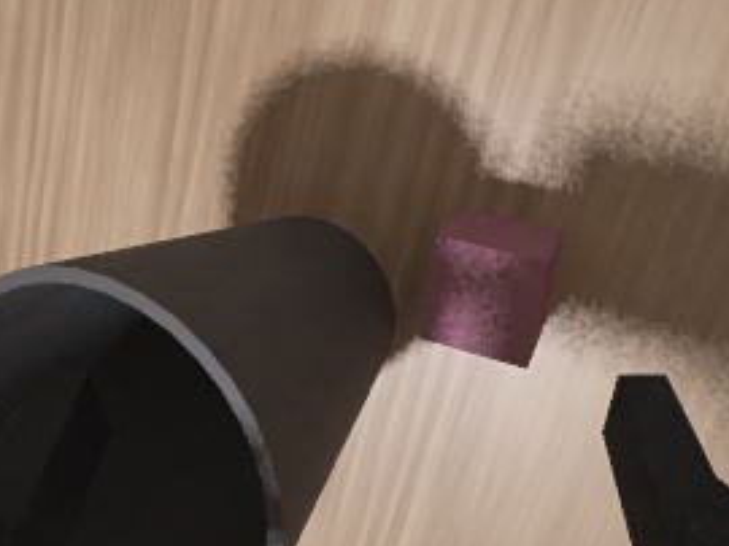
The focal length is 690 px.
(1) How far does the cup at <171, 425> sit from the cube at <490, 285>?
1. 9.4 centimeters
2. 20.2 centimeters
3. 2.0 centimeters
4. 4.4 centimeters
Solution: 1.
(2) Determine whether the cube at <490, 285> or point <508, 393> is closer to the camera.
1. point <508, 393>
2. the cube at <490, 285>
Solution: 2.
(3) Depth estimate for the cup at <171, 425>, please.
1. 31.2 centimeters
2. 19.2 centimeters
3. 11.9 centimeters
4. 7.3 centimeters
Solution: 2.
(4) From the camera, how far is point <446, 328>?
1. 16.5 centimeters
2. 7.6 centimeters
Solution: 1.
(5) In this picture, how far from the camera is point <492, 301>?
1. 15.8 centimeters
2. 24.2 centimeters
Solution: 1.
(6) Distance from camera to point <390, 66>: does it exceed 10 centimeters?
1. Yes
2. No
Solution: 1.
